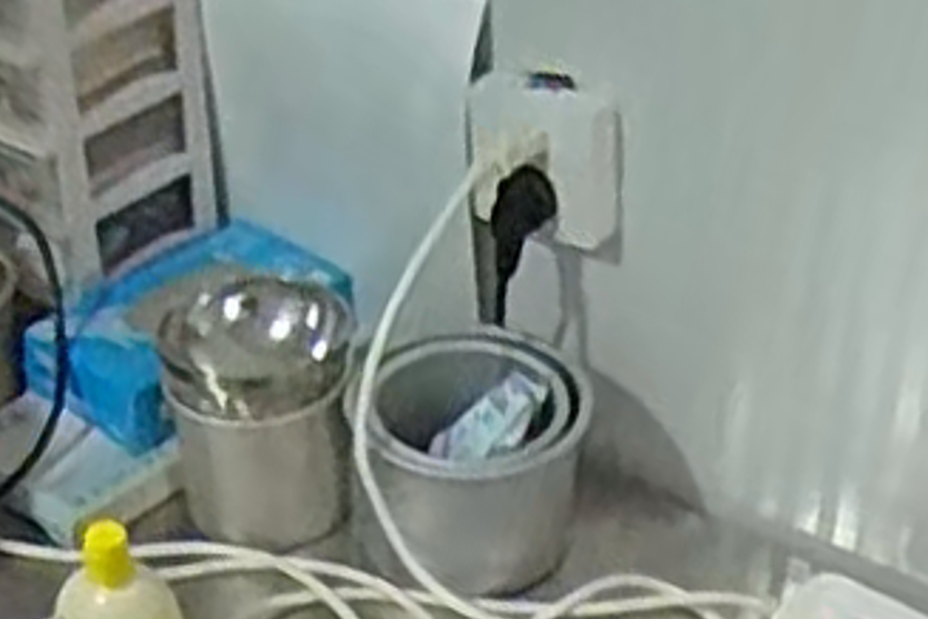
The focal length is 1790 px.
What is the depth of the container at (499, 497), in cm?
101.6
